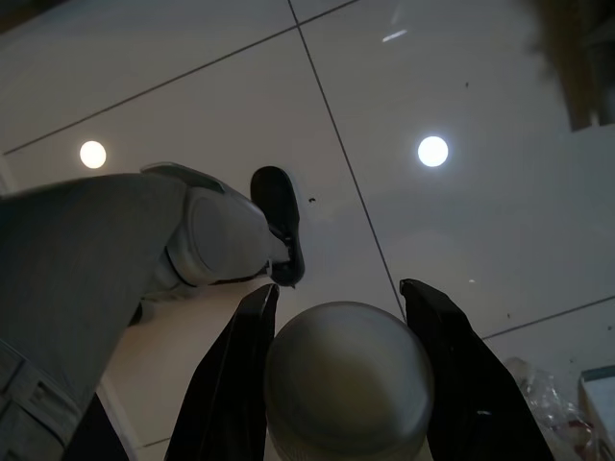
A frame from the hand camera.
sensor-to-point (23, 339) distance: 12.6 centimetres
less depth (point (434, 311) vs point (602, 390)): point (434, 311)
proximity winner point (123, 233) vs point (32, 385): point (32, 385)
3D dist point (584, 99) to point (23, 339): 68.1 centimetres
point (32, 385)–point (308, 23) distance: 57.6 centimetres
dist point (602, 390) to point (434, 311): 67.0 centimetres
lens-to-point (584, 99) distance: 54.9 centimetres
